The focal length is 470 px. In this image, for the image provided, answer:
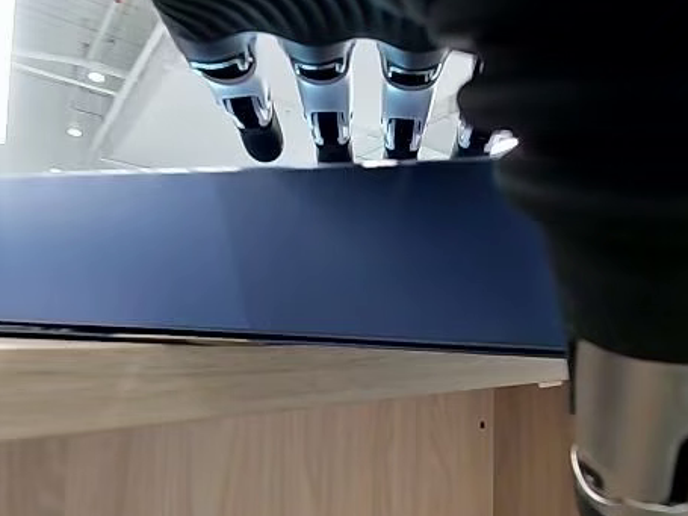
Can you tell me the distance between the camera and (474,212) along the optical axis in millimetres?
120

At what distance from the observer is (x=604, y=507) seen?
7.5cm

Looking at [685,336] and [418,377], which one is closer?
[685,336]

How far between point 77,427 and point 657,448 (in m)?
0.119

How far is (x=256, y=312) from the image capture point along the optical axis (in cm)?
12.1

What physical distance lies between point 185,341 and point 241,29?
78 mm

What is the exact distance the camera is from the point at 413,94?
0.404ft

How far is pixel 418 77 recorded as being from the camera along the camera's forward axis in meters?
0.118

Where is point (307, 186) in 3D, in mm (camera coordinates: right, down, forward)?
(-9, -18, 125)

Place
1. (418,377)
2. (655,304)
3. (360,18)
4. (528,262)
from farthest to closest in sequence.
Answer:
(418,377), (528,262), (360,18), (655,304)

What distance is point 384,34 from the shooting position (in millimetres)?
88

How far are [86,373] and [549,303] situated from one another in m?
0.109

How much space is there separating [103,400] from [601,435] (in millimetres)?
108

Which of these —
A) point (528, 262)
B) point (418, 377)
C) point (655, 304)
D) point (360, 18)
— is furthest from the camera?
point (418, 377)

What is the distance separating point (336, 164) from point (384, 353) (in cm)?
6.0

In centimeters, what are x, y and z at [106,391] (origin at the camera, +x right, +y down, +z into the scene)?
(-5.7, 3.2, 11.5)

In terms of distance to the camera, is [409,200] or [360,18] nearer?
[360,18]

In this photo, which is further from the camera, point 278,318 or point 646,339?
point 278,318

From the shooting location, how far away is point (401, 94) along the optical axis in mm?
124

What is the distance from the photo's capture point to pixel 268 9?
7.5 centimetres

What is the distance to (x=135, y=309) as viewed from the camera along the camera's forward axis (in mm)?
123

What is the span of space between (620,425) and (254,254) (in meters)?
0.089

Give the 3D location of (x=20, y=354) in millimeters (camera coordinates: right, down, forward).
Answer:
(-69, 21, 104)
